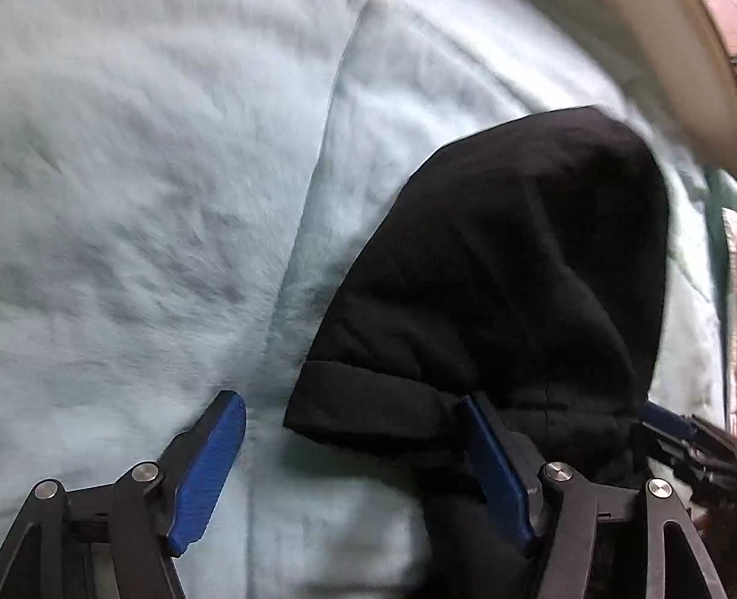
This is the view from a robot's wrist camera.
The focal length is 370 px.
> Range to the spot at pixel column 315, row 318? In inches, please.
Measured from the camera, the spot at pixel column 315, row 318 is 3.8in away.
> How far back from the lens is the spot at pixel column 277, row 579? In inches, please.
Seen from the camera, the spot at pixel column 277, row 579 lies at a depth of 2.9in.
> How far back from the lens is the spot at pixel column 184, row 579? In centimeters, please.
In camera coordinates, the spot at pixel column 184, row 579 has a depth of 6.1cm.
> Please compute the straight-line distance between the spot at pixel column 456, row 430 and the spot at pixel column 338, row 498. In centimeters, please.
The vector from the spot at pixel column 456, row 430 to the spot at pixel column 338, row 498 has a length of 3.9cm.
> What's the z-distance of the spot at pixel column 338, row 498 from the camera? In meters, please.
The spot at pixel column 338, row 498 is at a depth of 0.090m.
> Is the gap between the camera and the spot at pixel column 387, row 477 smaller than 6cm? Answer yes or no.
No
